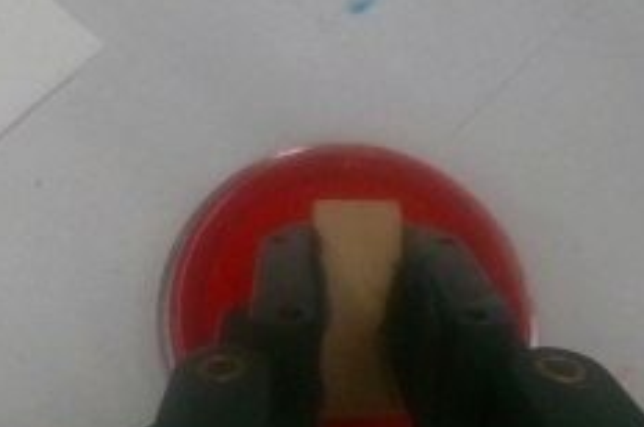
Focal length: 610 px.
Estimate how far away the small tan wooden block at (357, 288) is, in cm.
10.0
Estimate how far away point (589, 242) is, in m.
0.152
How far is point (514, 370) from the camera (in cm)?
7.2
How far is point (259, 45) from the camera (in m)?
0.163
